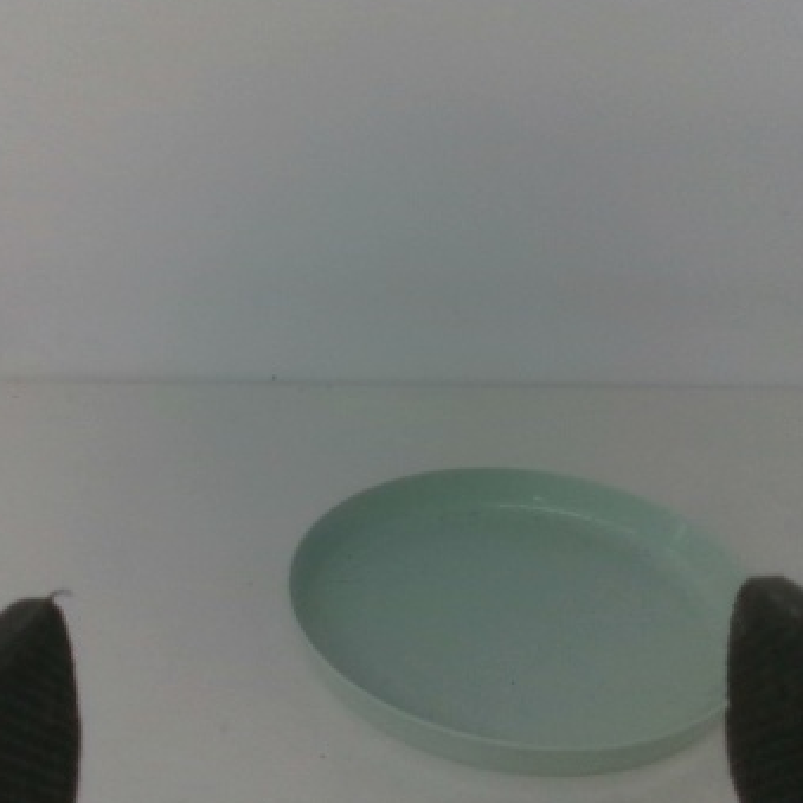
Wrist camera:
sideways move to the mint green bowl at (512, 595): right: 0.057 metres
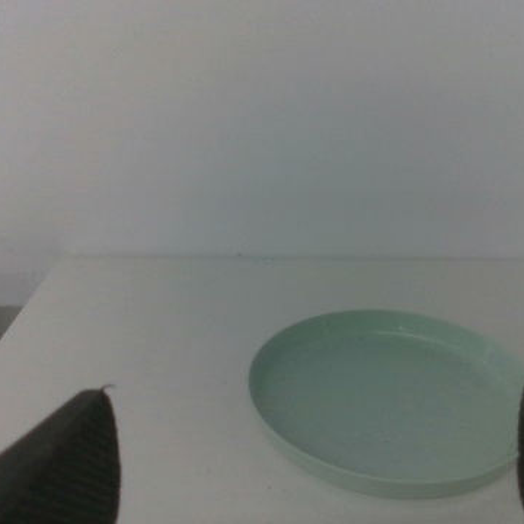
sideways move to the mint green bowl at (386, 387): right: 0.057 metres
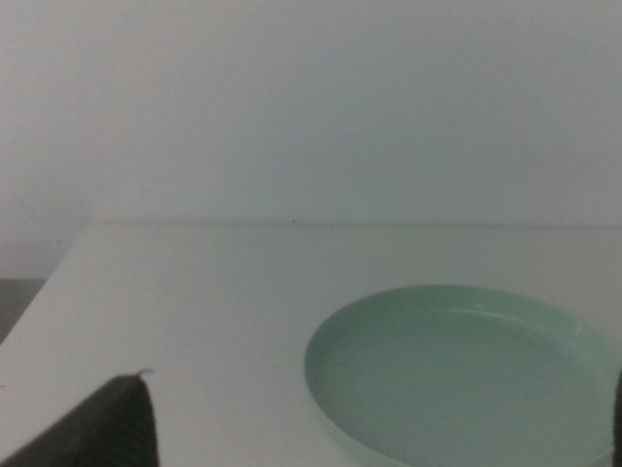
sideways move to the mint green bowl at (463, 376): right: 0.057 metres
